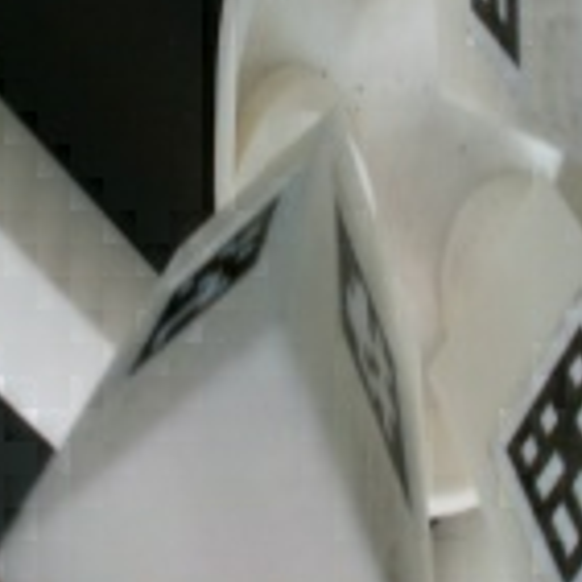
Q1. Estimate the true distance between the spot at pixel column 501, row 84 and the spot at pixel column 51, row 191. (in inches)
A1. 4 in

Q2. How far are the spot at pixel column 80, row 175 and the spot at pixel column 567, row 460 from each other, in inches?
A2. 5 in

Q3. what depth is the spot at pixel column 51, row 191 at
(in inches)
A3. 6 in

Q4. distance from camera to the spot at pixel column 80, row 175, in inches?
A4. 6 in

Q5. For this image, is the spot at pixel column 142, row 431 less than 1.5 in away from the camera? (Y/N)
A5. N

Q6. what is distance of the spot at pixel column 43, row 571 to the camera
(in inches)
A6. 3 in

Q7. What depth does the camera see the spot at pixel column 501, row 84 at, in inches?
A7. 4 in

